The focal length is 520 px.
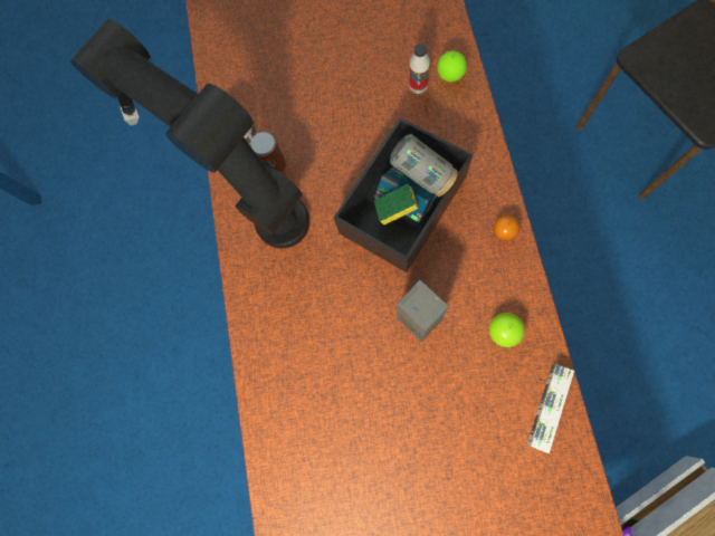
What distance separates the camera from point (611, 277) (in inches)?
79.85

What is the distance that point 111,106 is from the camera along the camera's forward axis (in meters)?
2.407

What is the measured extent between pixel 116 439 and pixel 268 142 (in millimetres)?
1414

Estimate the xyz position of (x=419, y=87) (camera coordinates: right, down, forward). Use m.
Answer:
(0.165, -0.479, 1.393)

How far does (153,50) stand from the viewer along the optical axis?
2.466m

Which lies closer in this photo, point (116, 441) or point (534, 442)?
point (534, 442)

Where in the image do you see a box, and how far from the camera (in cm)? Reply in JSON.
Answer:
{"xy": [420, 310], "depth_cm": 106.9}

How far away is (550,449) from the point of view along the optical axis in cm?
113.1

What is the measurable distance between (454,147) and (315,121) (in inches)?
15.94

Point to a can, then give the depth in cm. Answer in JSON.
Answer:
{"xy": [268, 151], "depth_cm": 127.7}

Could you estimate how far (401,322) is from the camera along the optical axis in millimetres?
1252

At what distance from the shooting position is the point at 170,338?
2.109 m

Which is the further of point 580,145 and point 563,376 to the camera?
point 580,145

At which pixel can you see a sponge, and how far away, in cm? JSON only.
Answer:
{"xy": [396, 204], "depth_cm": 122.7}

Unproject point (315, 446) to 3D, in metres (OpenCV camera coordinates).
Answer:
(-0.097, 0.412, 1.212)

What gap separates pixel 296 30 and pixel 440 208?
2.333ft

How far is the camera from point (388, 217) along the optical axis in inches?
48.38

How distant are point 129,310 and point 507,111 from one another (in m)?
1.794

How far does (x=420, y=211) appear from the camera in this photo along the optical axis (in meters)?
1.260

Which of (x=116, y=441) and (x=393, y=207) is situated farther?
(x=116, y=441)
